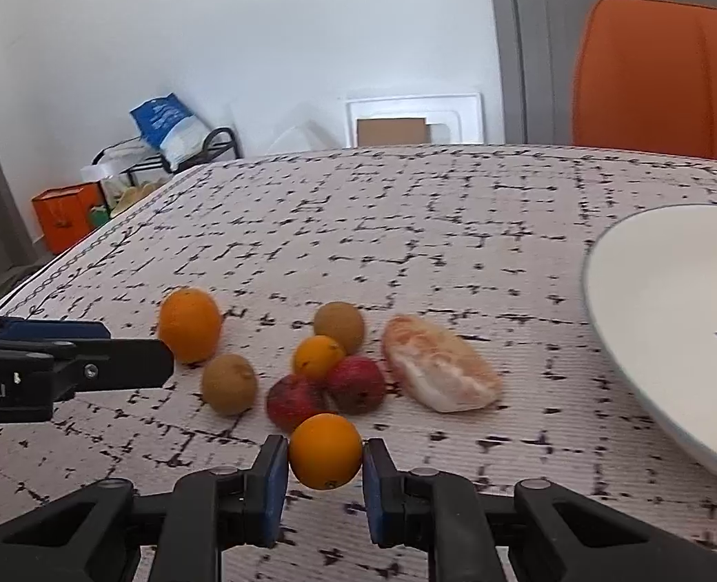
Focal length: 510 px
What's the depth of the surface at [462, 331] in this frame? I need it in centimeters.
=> The estimated depth of the surface at [462, 331] from the camera is 24.5 cm.
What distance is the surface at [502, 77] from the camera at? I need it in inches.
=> In camera coordinates, the surface at [502, 77] has a depth of 58.9 in.
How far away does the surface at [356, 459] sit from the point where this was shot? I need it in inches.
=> The surface at [356, 459] has a depth from the camera of 4.9 in.
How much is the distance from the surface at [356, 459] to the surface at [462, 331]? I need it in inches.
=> A string stretched from the surface at [356, 459] to the surface at [462, 331] would measure 5.2 in.
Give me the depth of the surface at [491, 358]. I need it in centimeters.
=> Measured from the camera, the surface at [491, 358] is 22.6 cm away.
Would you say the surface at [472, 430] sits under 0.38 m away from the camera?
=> Yes
